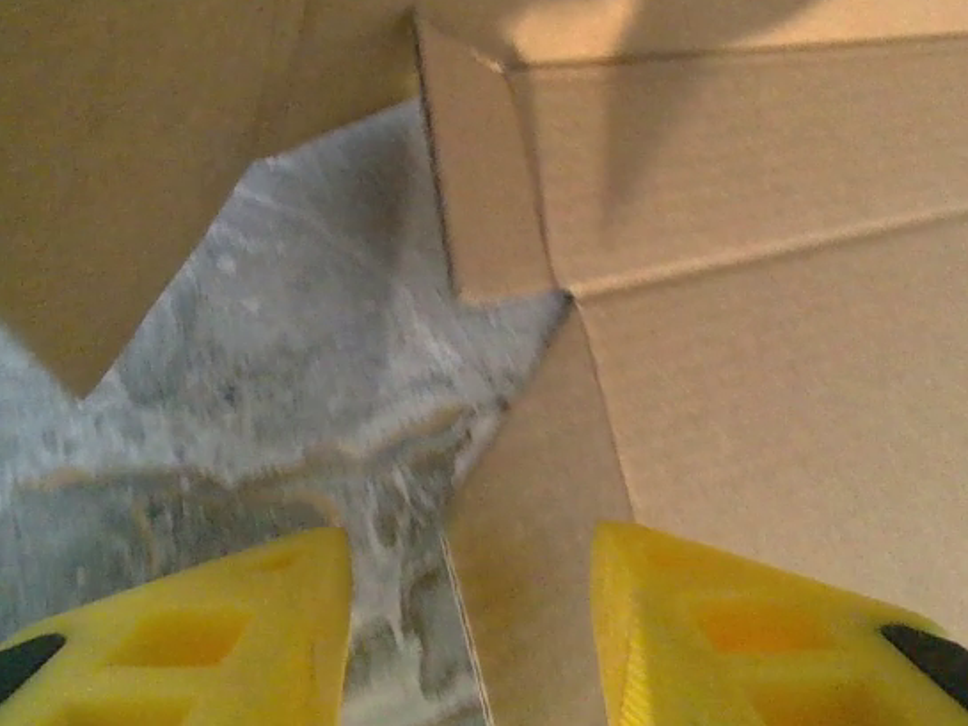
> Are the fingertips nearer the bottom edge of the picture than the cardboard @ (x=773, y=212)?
Yes.
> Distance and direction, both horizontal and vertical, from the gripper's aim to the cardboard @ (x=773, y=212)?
Right 6.0 centimetres; up 2.9 centimetres.
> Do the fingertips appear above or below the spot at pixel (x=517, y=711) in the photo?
Above.
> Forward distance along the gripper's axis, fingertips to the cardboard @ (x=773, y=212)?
Approximately 6.3 centimetres.
